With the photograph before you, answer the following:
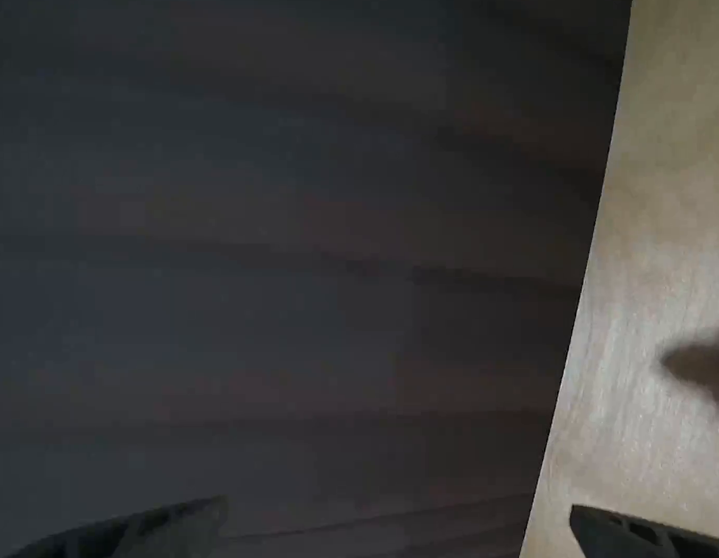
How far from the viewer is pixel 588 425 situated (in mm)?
276

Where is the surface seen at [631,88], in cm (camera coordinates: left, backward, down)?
(-15.0, -27.6, -11.0)

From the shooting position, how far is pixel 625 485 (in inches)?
9.81

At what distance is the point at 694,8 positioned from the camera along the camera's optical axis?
9.60 inches

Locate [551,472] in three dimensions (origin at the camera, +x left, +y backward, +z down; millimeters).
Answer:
(-120, -295, 118)

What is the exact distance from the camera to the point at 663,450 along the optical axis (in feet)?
0.77

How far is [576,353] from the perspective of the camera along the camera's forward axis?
290 mm

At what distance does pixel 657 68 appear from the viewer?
262 mm

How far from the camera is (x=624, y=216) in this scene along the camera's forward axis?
27.3 centimetres

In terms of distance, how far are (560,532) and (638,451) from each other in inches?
3.07

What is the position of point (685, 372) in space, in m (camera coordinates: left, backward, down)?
(-0.161, -0.230, 0.042)

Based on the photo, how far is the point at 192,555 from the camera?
92 mm

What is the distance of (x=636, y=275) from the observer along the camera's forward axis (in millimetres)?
261

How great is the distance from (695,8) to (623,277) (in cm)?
14.6
